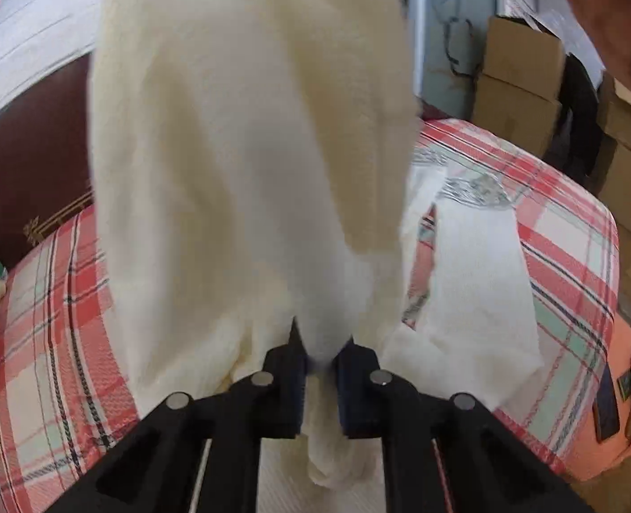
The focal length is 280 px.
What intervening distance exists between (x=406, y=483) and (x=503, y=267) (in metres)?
0.241

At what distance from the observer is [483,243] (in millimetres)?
237

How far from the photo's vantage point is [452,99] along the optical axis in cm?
87.8

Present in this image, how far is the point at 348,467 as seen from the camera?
0.109 metres

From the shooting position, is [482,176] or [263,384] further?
[482,176]

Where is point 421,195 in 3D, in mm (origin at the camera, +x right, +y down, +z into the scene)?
(121, -70, 293)

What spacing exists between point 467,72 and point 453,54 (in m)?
0.160

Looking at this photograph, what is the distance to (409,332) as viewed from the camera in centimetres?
17.3

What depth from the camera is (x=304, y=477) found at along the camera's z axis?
116 mm

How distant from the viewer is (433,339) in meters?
0.172

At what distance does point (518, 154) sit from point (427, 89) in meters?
0.521

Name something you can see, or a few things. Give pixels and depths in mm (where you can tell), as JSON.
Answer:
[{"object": "plaid bed", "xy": [54, 298]}, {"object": "cream knit garment", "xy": [241, 164]}, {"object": "white patterned cloth", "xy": [478, 262], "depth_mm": 221}]

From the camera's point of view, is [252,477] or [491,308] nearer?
[252,477]

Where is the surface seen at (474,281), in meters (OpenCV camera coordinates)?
(0.135, 0.021, 0.206)

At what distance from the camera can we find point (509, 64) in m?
0.662

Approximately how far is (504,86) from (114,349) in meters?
1.313

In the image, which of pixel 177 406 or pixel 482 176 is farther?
pixel 482 176

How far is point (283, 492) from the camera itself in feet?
0.364
